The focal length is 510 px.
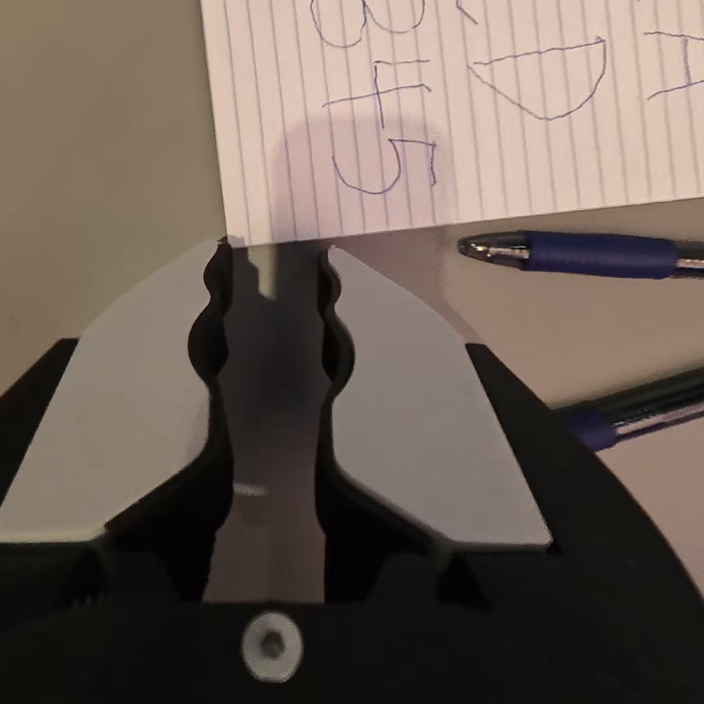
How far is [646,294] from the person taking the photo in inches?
6.21

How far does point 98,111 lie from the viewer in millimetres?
129

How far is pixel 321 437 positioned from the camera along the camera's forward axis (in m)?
0.077

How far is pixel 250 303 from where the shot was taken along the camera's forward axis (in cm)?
14.3

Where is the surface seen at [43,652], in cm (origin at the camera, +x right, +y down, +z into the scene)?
(-3.0, 2.8, 4.7)

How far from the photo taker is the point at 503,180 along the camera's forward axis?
0.147 metres

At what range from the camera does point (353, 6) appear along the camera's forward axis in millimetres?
134

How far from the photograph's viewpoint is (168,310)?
95 millimetres

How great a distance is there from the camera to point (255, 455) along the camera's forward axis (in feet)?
0.490

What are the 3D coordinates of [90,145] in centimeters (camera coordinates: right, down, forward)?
(-7.6, -5.9, 13.0)

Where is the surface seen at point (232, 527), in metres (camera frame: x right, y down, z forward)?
(-0.037, 0.050, 0.151)

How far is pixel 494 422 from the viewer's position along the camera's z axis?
8.4 centimetres
